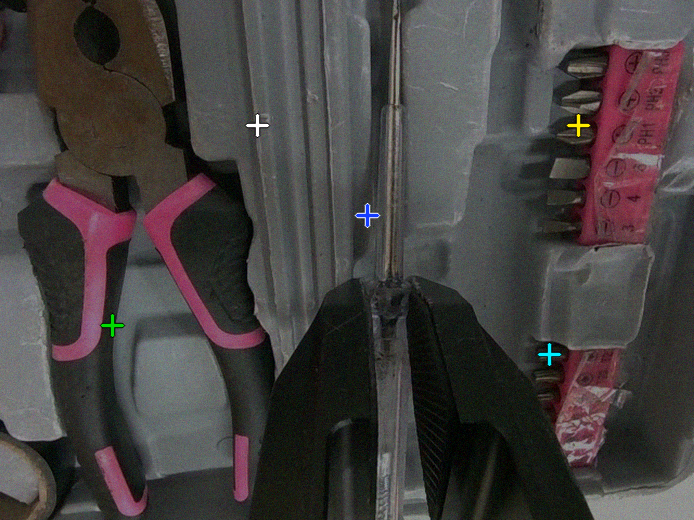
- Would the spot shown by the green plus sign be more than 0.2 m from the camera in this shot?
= No
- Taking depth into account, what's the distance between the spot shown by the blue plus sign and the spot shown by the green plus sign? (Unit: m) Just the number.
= 0.070
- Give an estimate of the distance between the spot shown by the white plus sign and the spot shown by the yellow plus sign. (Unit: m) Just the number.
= 0.077
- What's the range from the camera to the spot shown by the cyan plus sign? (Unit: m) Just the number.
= 0.124
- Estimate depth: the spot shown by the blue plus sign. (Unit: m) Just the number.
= 0.103
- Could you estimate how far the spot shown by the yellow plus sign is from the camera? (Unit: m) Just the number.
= 0.104
